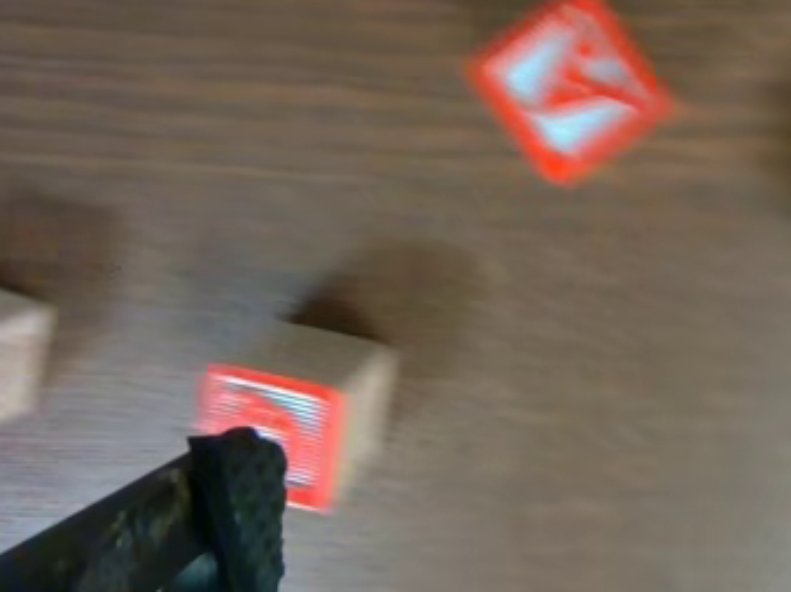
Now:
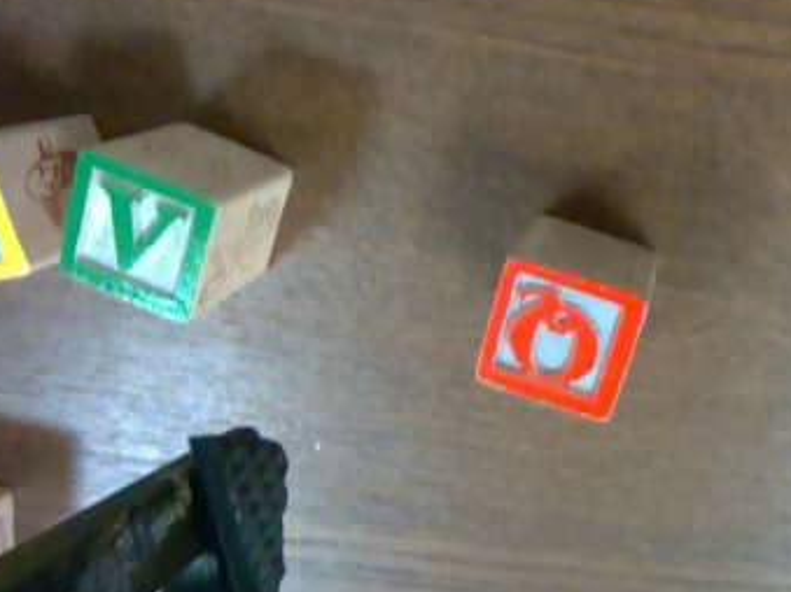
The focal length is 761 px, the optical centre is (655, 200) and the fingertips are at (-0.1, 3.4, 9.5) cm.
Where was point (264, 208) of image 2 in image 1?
[5, 344]
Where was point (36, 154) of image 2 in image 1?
out of view
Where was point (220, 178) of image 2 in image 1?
out of view
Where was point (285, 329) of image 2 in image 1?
[56, 461]
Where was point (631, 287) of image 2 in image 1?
[329, 379]
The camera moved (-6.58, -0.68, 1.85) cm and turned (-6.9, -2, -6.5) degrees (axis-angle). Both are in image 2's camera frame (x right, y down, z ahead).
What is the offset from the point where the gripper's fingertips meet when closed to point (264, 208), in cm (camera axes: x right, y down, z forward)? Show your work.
Match in image 1: (5, 344)
Lens distortion: small
Without the rotation = (5, 344) rotated by (6.9, 2, 6.5) degrees = (49, 178)
Disparity in x = 49 - 264 = -215 px
Pixels from centre = 49 - 655 = -606 px
Depth = (focal length · move right - pixels from centre · move ahead) / disparity = (761 · (-6.58) - (-606) · 1.85) / (-215) = (-5007.38 - (-1121.1)) / (-215) = -3886.28 / (-215) = 18.1 cm
Right of the camera = (x - centre x) · depth / focal length = (264 - 655) · 18.1 / 761 = -9.3 cm
Down from the camera = (y - centre y) · depth / focal length = (208 - 200) · 18.1 / 761 = 0.2 cm
Offset = (right, down, depth) - fingertips = (-9.3, 0.2, 18.1) - (-0.1, 3.4, 9.5) = (-9.2, -3.2, 8.6) cm
Between the fingers? no
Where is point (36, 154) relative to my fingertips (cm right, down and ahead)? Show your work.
Match in image 1: out of view, so can't triangulate
Depth ≈ 16.6 cm
Right of the camera ≈ -13.7 cm
Down from the camera ≈ -1.0 cm
Offset = (right, down, depth) - fingertips = (-13.7, -1.0, 16.6) - (-0.1, 3.4, 9.5) = (-13.6, -4.4, 7.1) cm
Between the fingers? no
